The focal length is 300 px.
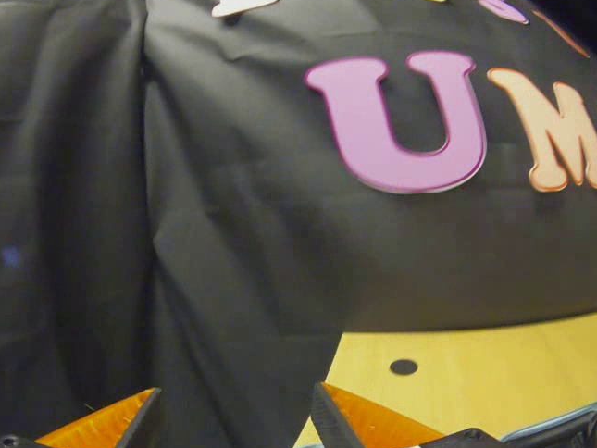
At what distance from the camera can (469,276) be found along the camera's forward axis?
0.509 metres

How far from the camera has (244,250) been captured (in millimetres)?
600

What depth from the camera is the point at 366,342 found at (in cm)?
55.1

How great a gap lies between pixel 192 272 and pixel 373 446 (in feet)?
1.857

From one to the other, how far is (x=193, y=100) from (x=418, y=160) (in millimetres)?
445

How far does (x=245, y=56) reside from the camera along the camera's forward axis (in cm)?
49.7

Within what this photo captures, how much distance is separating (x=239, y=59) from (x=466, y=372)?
76.5cm

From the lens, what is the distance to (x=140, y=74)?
20.76 inches

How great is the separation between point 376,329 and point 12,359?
691 mm

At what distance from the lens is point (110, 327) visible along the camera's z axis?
43.0cm

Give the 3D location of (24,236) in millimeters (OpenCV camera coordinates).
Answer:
(-406, 3, 305)

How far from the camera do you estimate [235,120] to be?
0.532 metres

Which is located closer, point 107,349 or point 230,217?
point 107,349

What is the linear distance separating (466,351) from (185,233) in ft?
2.059

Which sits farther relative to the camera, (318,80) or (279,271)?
(279,271)

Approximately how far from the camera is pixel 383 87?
45.9 centimetres

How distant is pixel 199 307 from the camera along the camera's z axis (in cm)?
58.2

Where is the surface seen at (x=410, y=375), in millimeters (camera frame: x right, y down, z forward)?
(208, 276, 421)

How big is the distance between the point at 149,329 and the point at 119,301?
106 mm

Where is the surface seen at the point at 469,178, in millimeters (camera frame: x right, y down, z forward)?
(311, -103, 465)
